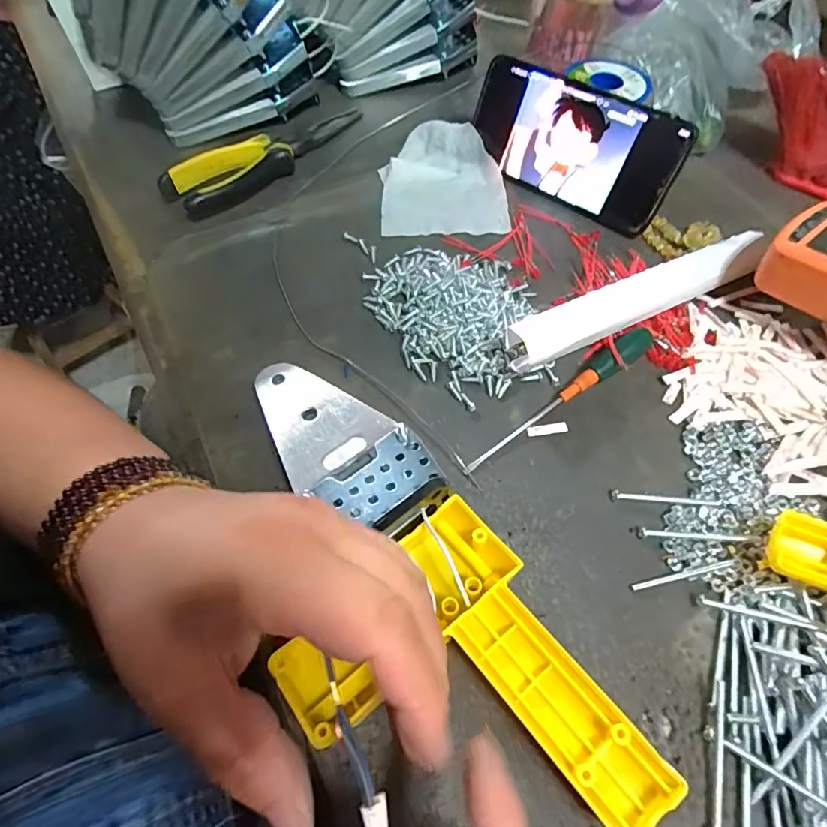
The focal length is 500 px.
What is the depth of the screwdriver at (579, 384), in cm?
29.6
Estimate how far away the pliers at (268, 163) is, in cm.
40.4
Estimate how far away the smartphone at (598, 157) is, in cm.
37.8
